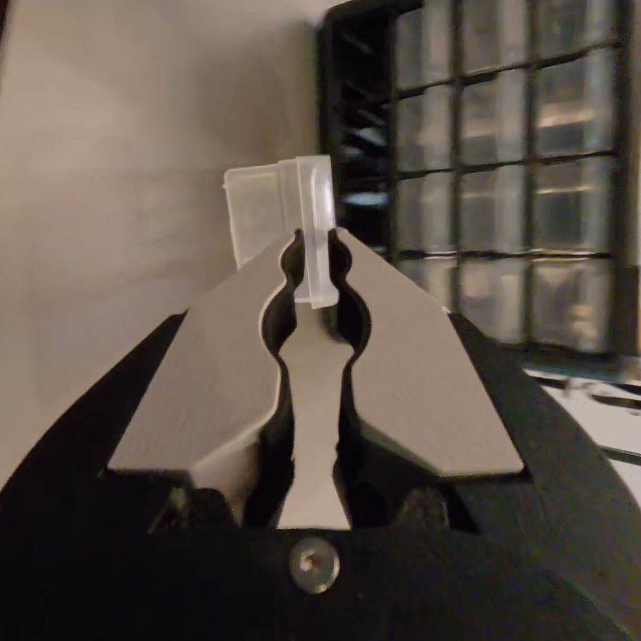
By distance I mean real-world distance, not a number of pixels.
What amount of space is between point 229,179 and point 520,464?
0.12 meters

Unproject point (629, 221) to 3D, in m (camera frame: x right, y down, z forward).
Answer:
(0.172, -0.058, 0.229)

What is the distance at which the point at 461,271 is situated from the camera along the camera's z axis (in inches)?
11.52

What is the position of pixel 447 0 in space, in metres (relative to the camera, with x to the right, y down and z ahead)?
(0.087, -0.220, 0.261)

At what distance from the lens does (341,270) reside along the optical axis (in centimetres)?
12.0

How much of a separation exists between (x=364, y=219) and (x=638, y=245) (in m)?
0.19

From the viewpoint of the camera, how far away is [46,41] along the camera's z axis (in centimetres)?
16.1

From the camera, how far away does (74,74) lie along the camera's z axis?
0.17m

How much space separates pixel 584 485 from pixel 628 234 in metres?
0.22

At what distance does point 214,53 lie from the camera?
234 millimetres

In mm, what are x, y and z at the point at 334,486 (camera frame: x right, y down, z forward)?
(13, 147, 408)

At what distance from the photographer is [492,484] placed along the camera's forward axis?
0.07 meters

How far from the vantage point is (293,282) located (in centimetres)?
12.2

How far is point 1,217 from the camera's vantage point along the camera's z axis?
15.9 centimetres

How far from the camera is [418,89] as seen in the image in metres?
0.28

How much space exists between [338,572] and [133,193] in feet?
0.66
